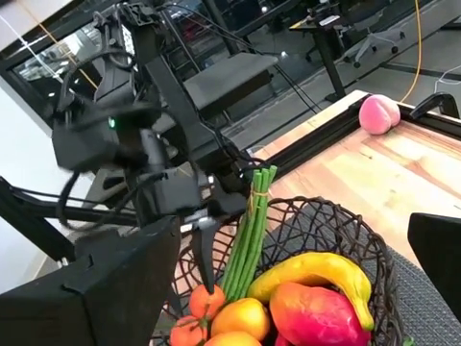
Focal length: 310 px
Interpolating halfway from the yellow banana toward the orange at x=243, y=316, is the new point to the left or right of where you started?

left

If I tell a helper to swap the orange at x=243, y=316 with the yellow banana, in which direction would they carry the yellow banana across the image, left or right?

left

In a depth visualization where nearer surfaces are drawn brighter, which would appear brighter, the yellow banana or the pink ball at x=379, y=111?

the yellow banana

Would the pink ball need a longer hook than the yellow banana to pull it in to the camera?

yes

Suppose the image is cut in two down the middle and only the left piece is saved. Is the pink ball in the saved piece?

no

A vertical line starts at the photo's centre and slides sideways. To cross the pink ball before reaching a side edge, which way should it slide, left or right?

right

